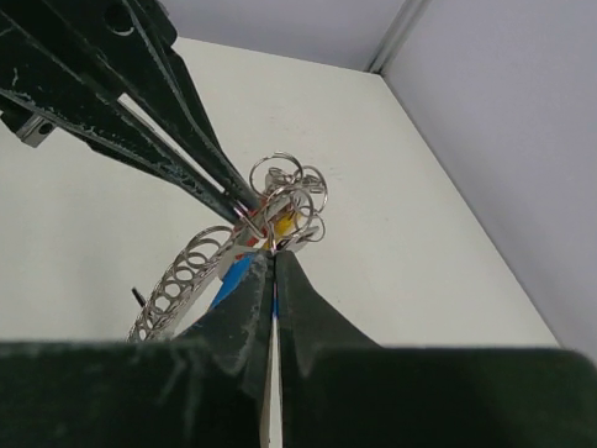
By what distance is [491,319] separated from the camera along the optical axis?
1.970 ft

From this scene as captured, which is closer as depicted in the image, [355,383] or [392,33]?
[355,383]

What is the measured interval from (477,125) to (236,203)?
0.677 m

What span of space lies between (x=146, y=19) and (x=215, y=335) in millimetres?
138

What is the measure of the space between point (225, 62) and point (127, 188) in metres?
0.317

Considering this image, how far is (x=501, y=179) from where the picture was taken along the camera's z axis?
72.6 centimetres

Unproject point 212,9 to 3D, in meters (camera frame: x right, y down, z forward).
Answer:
(-0.138, -0.346, 0.753)

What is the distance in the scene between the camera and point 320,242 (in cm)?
55.8

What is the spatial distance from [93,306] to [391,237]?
369 mm

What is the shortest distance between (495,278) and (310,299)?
615 mm

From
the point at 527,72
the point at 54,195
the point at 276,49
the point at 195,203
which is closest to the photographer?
the point at 54,195

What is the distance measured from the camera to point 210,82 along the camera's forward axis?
667 mm

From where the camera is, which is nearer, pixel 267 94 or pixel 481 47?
pixel 267 94

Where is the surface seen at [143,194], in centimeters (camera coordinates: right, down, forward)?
(-16.1, -3.1, 49.3)

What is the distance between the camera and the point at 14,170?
1.454 ft

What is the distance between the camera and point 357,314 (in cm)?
51.4

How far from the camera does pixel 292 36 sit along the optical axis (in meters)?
0.848

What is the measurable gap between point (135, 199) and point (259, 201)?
0.338m

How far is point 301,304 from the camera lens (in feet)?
0.327

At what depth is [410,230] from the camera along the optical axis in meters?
0.646

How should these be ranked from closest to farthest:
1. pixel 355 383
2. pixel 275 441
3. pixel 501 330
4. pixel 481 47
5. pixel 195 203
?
pixel 355 383
pixel 275 441
pixel 195 203
pixel 501 330
pixel 481 47

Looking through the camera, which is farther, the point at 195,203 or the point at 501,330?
the point at 501,330

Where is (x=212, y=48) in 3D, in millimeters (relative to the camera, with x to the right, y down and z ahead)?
(-133, -271, 727)
